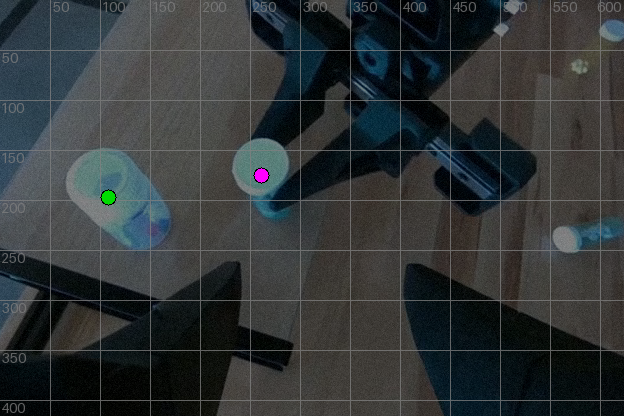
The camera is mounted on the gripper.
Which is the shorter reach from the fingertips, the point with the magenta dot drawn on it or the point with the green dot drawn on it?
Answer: the point with the magenta dot drawn on it
